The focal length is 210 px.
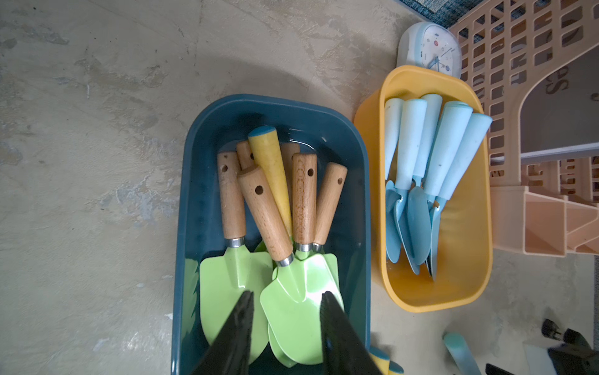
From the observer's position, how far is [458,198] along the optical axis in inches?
11.56

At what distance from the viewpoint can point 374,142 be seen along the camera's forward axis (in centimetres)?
22.2

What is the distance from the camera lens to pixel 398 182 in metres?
0.268

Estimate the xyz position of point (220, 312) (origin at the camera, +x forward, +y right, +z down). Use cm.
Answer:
(20.2, -7.7, 11.3)

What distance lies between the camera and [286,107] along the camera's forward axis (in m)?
0.183

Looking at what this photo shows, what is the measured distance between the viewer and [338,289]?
21.7 centimetres

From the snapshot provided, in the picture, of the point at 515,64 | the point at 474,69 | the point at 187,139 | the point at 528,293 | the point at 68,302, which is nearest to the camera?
the point at 187,139

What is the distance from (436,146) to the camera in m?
0.259

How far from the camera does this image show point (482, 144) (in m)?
0.267

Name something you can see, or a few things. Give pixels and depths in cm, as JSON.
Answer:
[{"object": "yellow box", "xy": [480, 227], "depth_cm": 26.9}]

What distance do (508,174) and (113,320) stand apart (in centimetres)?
44.2

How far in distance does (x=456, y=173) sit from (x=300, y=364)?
10.34 inches

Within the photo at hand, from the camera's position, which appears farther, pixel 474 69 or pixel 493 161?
pixel 474 69

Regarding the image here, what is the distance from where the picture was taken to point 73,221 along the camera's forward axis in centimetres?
17.5

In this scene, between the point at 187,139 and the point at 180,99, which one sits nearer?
the point at 187,139

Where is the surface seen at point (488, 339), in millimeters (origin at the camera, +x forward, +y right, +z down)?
(348, 295, 221)

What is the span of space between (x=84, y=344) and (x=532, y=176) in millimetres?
538

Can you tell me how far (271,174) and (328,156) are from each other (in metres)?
0.089
